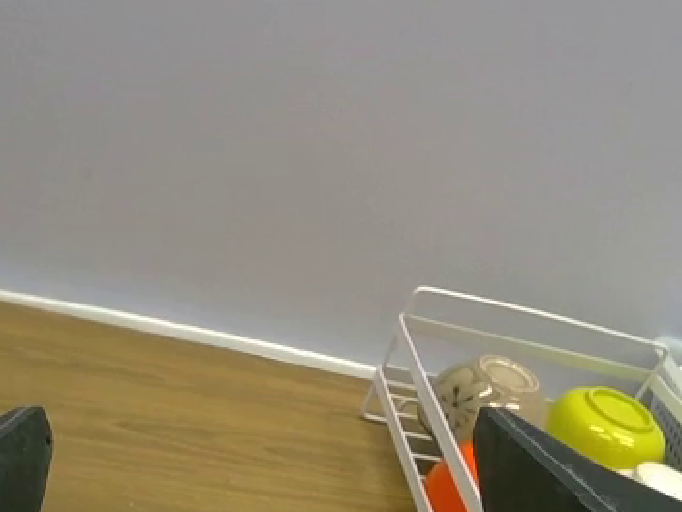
Please report the distance between the lens and point (252, 289). In centimetres, please.
=> 73.8cm
Which object has the greater depth, point (553, 303) or point (256, 70)?
=> point (553, 303)
Say the depth of point (45, 251). In centimetres, please.
=> 69.5cm
So how far away from us is point (644, 30) in this picture, in centimetres?
=> 68.6cm
Report the depth value at point (436, 146). In centimetres, please.
=> 70.4cm
distance camera point (237, 400)
In centimetres, please.
=> 65.0cm
